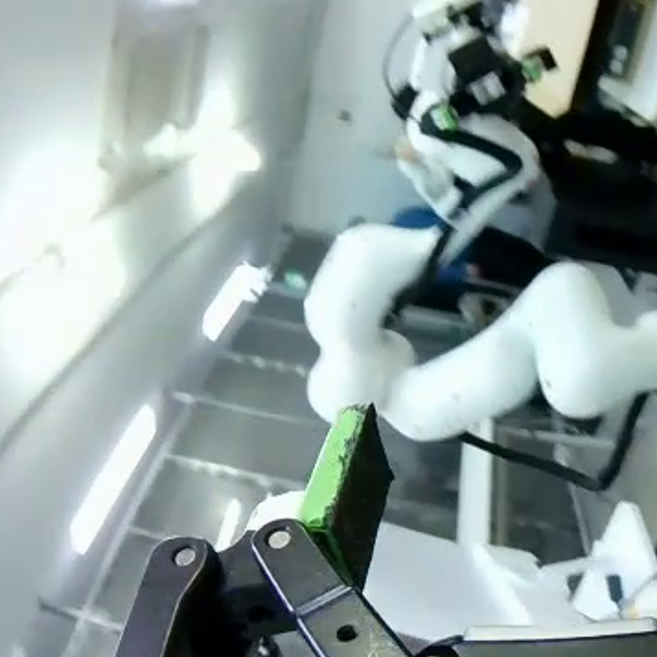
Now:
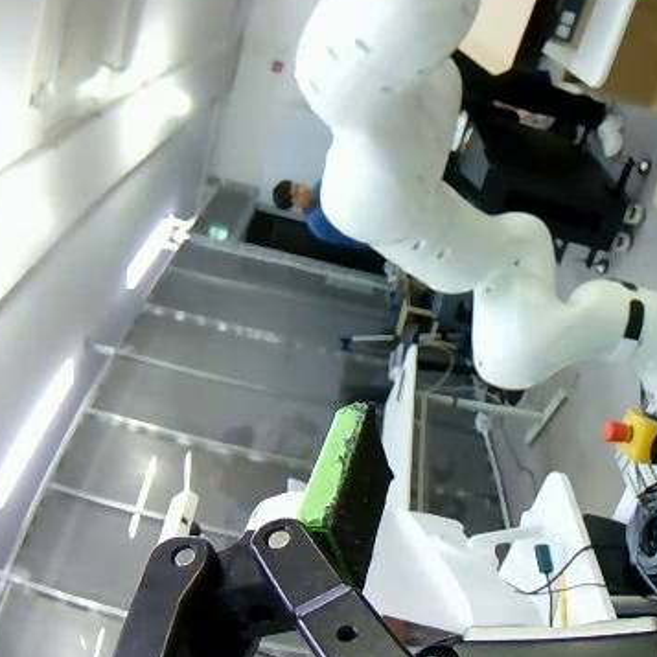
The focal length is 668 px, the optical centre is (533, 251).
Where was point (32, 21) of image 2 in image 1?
[95, 83]
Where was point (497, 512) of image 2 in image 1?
[578, 543]
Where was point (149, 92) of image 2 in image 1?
[218, 148]
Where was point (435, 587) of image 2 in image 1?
[505, 617]
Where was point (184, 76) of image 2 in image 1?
[253, 130]
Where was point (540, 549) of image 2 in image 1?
[611, 578]
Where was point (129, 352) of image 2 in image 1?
[209, 399]
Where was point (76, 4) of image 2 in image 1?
[138, 65]
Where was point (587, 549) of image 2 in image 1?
out of view
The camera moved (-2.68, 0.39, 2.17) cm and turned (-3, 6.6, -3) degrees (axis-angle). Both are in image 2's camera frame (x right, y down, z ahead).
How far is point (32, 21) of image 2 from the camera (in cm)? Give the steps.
In image 1: (95, 83)
Lens distortion: too large to triangulate
Depth by eye ≈ 179.7 cm
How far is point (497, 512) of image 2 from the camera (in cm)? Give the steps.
In image 1: (578, 543)
Lens distortion: too large to triangulate
Depth by eye ≈ 329.3 cm
